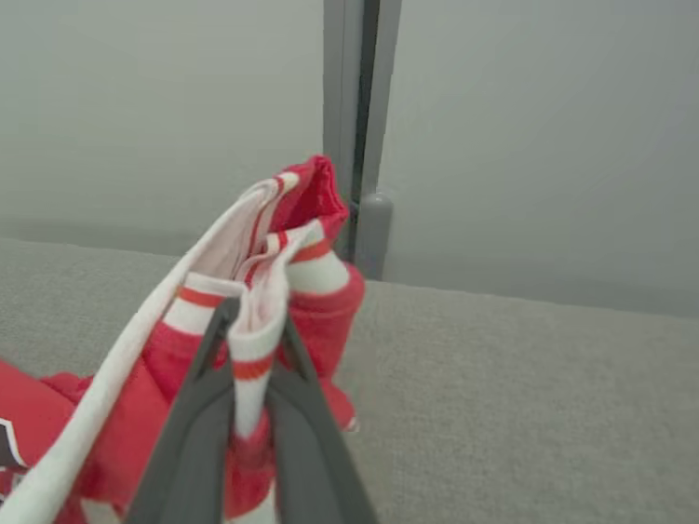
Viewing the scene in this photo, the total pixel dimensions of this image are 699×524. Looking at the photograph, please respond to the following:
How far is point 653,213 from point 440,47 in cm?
29.4

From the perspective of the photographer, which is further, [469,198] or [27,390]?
[469,198]

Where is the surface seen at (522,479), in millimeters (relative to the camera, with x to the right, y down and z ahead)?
(77, 98, 218)

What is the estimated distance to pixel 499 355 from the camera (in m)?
0.27

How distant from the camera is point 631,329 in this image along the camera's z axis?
296mm

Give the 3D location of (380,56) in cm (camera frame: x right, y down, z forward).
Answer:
(2.6, -19.2, 44.9)

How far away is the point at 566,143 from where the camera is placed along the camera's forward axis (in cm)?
49.7

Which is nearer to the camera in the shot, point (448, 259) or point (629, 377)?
point (629, 377)

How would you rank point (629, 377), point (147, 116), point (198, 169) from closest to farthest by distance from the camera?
1. point (629, 377)
2. point (147, 116)
3. point (198, 169)

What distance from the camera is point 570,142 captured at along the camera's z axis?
497 millimetres

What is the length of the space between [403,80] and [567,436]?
1.139 feet

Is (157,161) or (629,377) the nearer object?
(629,377)

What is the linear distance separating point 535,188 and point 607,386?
318mm

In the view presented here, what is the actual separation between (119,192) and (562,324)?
544 mm

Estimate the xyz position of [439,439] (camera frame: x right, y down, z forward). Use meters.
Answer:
(0.042, 0.085, 0.227)

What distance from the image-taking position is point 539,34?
0.43 m

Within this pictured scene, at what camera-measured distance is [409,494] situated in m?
0.21

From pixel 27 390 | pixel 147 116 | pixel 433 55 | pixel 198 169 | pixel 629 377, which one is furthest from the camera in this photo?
pixel 198 169

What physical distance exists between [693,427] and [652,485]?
4.4 centimetres

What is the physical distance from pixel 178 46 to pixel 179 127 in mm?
94

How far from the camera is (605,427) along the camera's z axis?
242 millimetres

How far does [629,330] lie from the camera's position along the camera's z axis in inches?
11.62

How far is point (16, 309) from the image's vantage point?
26.1 centimetres
